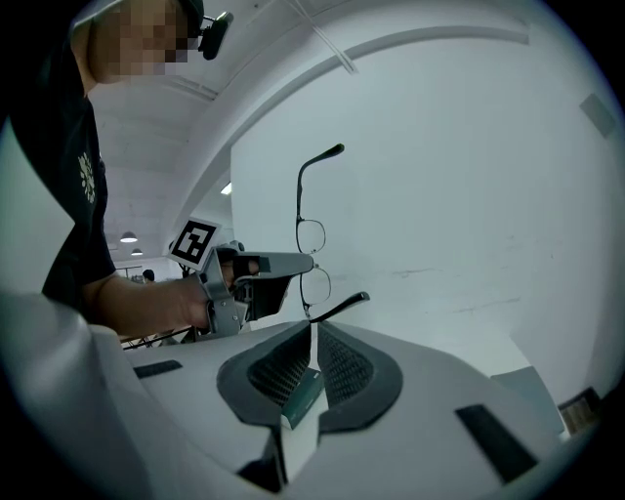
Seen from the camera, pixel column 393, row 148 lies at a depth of 44.0 cm.
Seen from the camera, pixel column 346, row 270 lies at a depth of 56.8 cm.
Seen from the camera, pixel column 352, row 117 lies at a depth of 50.4 cm.
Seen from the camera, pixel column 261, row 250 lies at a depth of 83.5 cm.
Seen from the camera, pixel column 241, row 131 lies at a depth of 91.6 cm.
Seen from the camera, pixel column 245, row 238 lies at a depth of 91.9 cm.
